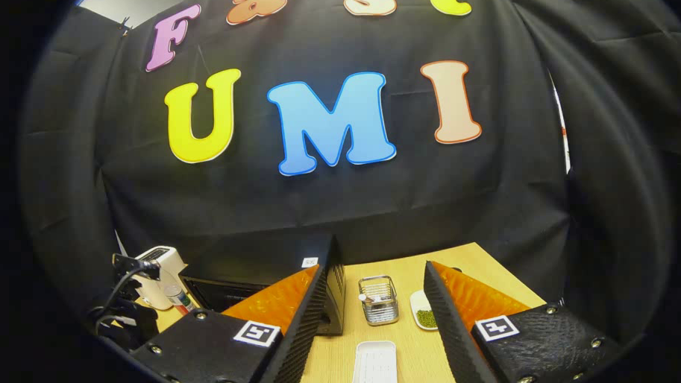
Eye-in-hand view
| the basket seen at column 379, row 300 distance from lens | 46.8cm |
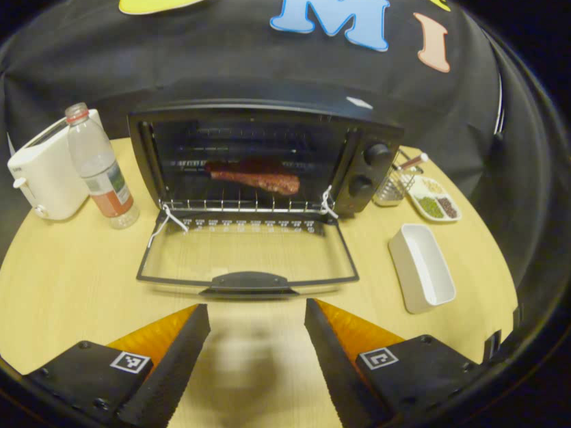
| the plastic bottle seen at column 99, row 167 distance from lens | 20.1cm |
